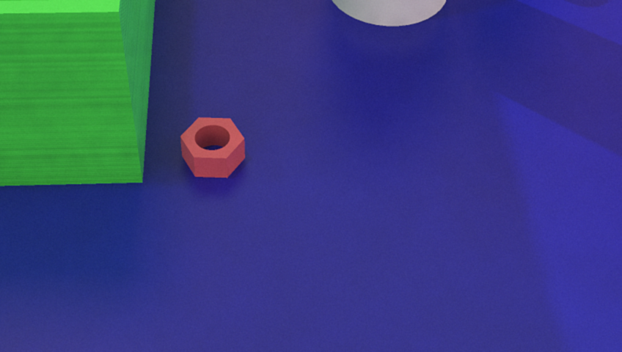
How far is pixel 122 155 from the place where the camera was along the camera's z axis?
34.6 centimetres

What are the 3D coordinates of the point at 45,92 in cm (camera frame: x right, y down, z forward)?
(-8.3, -2.6, 32.3)

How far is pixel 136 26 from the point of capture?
34.8 cm

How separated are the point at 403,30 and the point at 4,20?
0.562 ft

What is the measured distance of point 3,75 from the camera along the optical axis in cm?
31.6

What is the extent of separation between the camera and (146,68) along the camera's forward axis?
380mm

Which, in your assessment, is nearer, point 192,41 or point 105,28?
point 105,28

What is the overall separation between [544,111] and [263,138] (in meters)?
0.11

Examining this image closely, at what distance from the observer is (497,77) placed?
0.40 meters

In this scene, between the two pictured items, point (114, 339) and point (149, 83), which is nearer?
point (114, 339)

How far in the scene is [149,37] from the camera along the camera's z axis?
394 millimetres

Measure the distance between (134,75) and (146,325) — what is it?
0.270 ft

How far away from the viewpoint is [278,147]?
0.37 m

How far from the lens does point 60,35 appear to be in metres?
0.31

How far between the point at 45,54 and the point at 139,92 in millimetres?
49

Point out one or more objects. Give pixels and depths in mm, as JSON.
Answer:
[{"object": "nut", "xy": [213, 136], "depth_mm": 366}]

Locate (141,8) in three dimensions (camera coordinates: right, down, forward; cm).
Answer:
(-6.0, -6.0, 36.6)

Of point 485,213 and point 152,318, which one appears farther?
point 485,213
